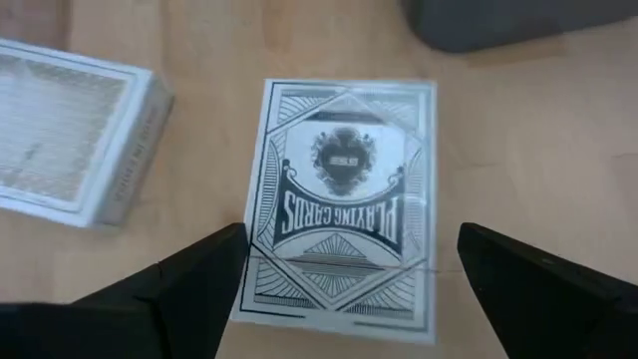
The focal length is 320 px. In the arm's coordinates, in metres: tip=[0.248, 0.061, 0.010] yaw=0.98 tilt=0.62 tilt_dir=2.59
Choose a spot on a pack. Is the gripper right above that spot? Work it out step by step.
Pack: at (343, 224)
Where the gripper would land: (351, 236)
Gap right in the picture ≈ -0.003 m
Gap up in the picture ≈ 0.004 m
Picture right, in the arm's axes = (cos(yaw), sin(yaw)) = (cos(0.98), sin(0.98)) = (0.557, 0.830)
Picture up, in the arm's axes = (-sin(yaw), cos(yaw)) = (-0.830, 0.557)
Move = gap right * picture right + gap up * picture up = -0.003 * (0.557, 0.830) + 0.004 * (-0.830, 0.557) = (-0.005, 0.000) m
Goal = tip + move = (0.248, 0.061) + (-0.005, 0.000) = (0.243, 0.061) m
Distance to move = sqrt((-0.005)^2 + 0.000^2) = 0.005 m
Lined up (within 0.02 m)? 0.005 < 0.02, so yes
